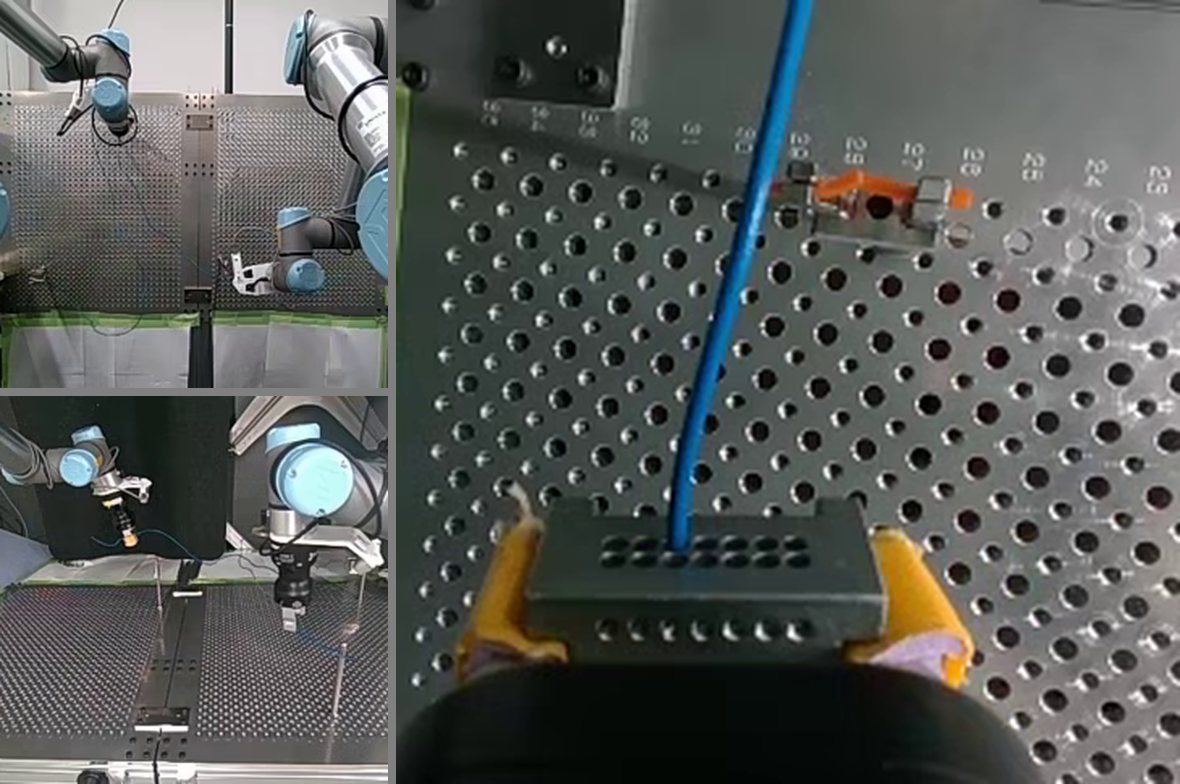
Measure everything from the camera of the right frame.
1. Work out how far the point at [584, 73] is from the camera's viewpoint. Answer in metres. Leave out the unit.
0.359
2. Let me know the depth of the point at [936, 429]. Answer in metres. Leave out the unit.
0.363
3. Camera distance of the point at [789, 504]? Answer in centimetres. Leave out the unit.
37.5
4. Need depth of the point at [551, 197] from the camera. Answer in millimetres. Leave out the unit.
373
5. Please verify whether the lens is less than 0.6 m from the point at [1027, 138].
yes
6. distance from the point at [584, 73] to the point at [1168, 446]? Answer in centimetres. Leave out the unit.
24.6
